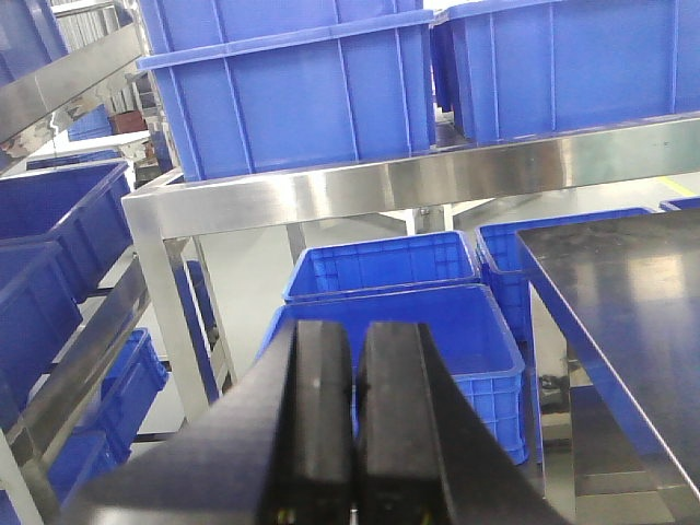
Is the spot at (537, 276) in front of the steel-framed rack at (77, 366), as seen from the camera? (Y/N)
Y

What's the distance to the spot at (196, 334) from the camera position?
0.723 m

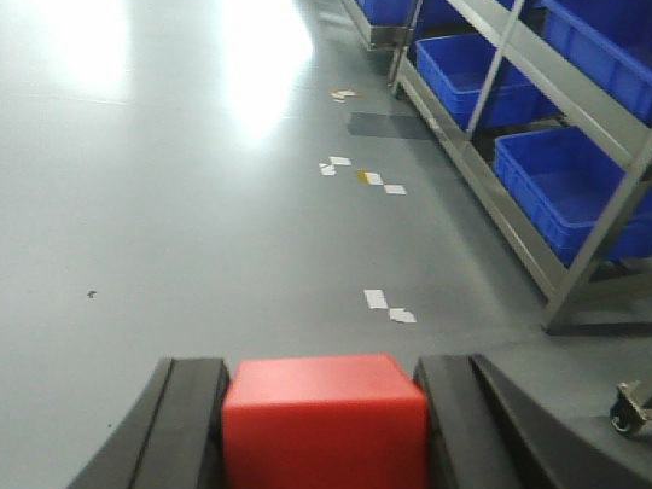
Is the red cube at (325, 449) in front of the spot at (133, 80), as seen from the camera? (Y/N)
Y

What's the distance to the spot at (611, 89) from the camera position?
1.368 m

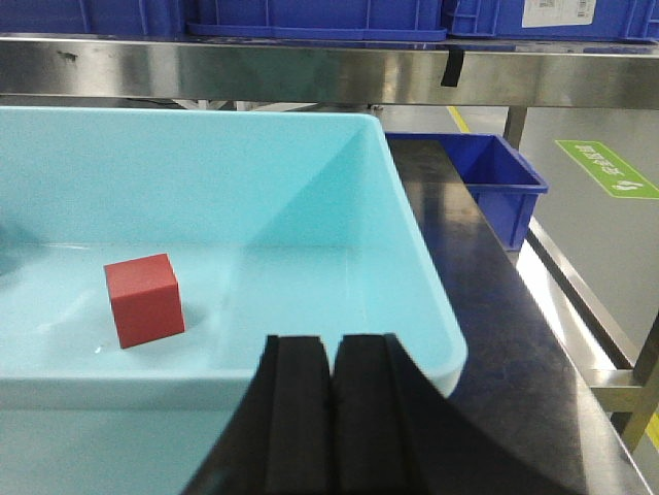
Is the pale cyan tub at (418, 258) in front of the red cube at (146, 300), as seen from the camera? (Y/N)
Y

What's the distance to the spot at (267, 40) from the camera position?
0.600 m

